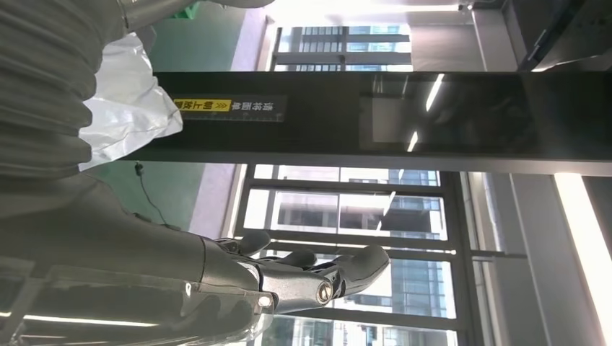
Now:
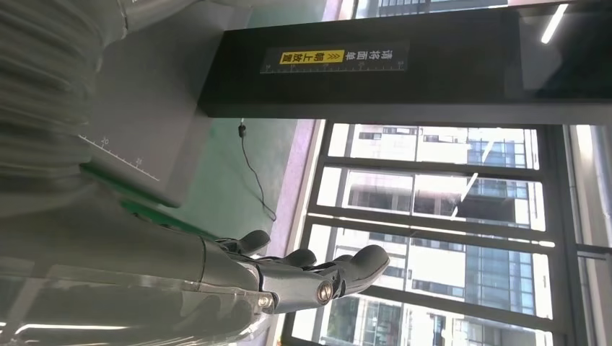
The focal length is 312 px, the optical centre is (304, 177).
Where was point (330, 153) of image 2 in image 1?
[256, 176]
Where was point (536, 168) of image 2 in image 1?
[439, 185]
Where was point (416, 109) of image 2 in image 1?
[292, 157]
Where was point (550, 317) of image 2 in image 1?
[454, 317]
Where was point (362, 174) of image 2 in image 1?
[291, 194]
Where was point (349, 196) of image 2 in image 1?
[279, 216]
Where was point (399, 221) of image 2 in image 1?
[326, 240]
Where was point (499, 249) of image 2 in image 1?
[413, 260]
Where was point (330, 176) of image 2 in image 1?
[257, 198]
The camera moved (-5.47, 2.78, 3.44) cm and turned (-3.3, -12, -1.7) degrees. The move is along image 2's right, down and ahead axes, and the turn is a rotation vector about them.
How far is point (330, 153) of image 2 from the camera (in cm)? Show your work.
Same point in image 1: (256, 176)
Lens distortion: small
Without the rotation = (256, 176) rotated by (3.3, 12, 1.7) degrees = (322, 158)
Disparity in x = 322 - 330 = -8 px, too small to triangulate
Estimated depth: about 247.3 cm
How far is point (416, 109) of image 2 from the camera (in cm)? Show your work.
Same point in image 1: (292, 157)
Lens distortion: small
Without the rotation = (292, 157) rotated by (3.3, 12, 1.7) degrees = (359, 139)
Disparity in x = 359 - 416 = -57 px
Pixels from centre = 359 - 304 = 55 px
Depth = (focal length * move right - pixels from centre * move ahead) / disparity = (312 * (-5.47) - 55 * 3.44) / (-57) = (-1706.64 - 189.2) / (-57) = -1895.84 / (-57) = 33.3 cm
